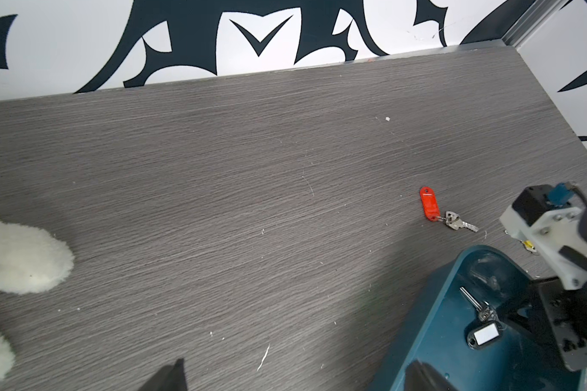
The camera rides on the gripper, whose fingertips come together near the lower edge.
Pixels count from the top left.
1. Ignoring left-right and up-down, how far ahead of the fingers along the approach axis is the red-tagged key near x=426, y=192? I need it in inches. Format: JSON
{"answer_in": 12.8}
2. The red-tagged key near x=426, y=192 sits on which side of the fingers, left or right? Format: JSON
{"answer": "right"}
